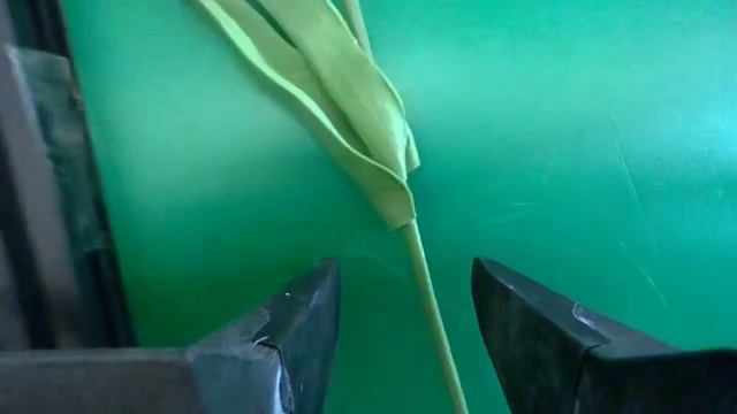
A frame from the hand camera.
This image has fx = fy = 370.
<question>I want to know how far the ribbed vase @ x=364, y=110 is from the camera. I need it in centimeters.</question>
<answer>No ribbed vase in view, so I can't say.</answer>
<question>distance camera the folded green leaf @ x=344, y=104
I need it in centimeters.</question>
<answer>10.7 centimetres</answer>
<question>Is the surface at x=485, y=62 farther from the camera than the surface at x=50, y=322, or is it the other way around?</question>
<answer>the surface at x=485, y=62</answer>
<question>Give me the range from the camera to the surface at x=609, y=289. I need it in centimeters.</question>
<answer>13.7 centimetres</answer>
